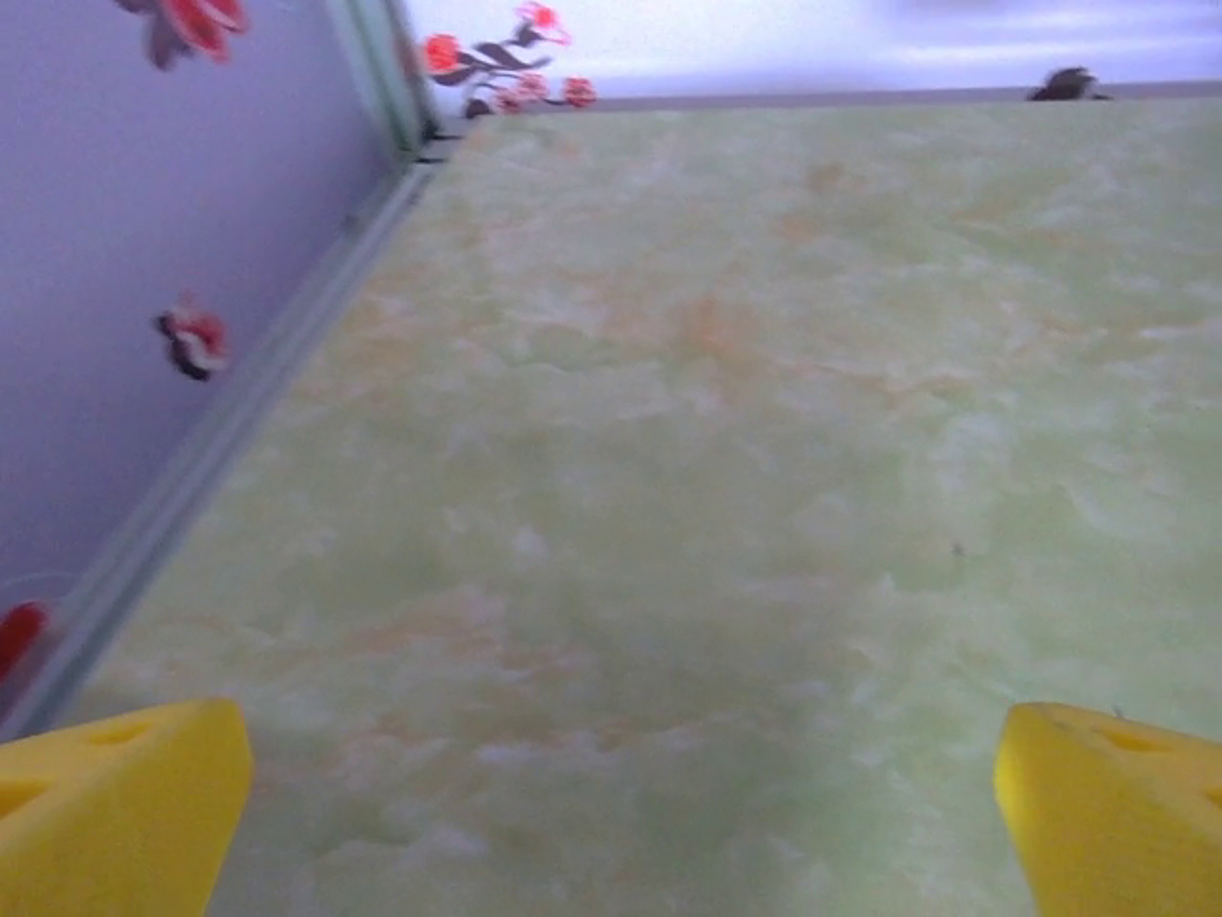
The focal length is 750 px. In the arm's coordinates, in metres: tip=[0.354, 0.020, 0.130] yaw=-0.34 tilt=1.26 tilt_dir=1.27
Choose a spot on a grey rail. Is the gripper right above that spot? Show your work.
Grey rail: at (251, 409)
Going straight down, the gripper lands at: (677, 904)
Offset right in the image ≈ -0.185 m
Offset up in the image ≈ 0.199 m
Image right, in the arm's axes = (cos(yaw), sin(yaw)) = (cos(-0.34), sin(-0.34)) = (0.943, -0.333)
Image up, in the arm's axes = (-sin(yaw), cos(yaw)) = (0.333, 0.943)
Move = offset right × image right + offset up × image up = -0.185 × (0.943, -0.333) + 0.199 × (0.333, 0.943) = (-0.108, 0.249) m
Goal = tip + move = (0.354, 0.020) + (-0.108, 0.249) = (0.246, 0.269) m
Length of the move = √((-0.108)² + 0.249²) = 0.271 m
Lined up (within 0.02 m)? 0.271 ≥ 0.02, so no
